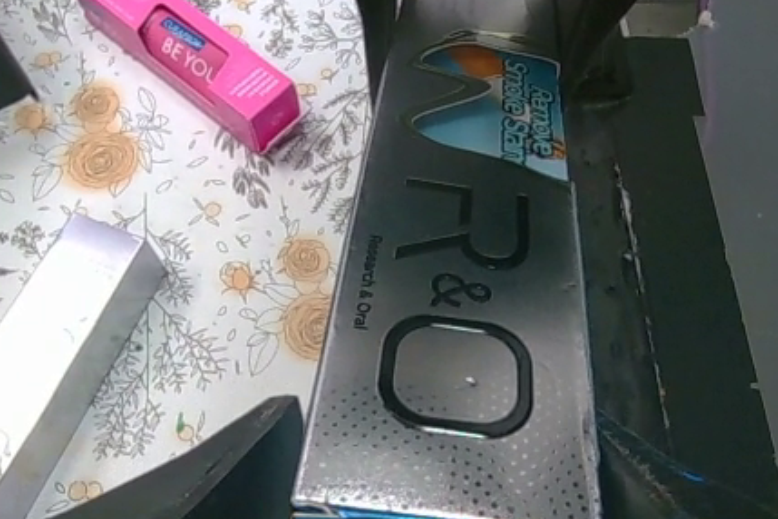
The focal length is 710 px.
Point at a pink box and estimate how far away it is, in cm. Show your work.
Location: (247, 97)
Edge pixels: (161, 76), (207, 18)
Span in pixels = √((207 − 161)² + (76 − 18)²) = 74 px
Actual span ≈ 4.5 cm
Distance from the camera = focal length × actual span ÷ span in pixels = 710 × 4.5 ÷ 74 = 43.2 cm
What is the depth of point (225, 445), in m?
0.115
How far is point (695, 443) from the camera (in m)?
0.375
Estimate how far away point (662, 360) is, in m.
0.392
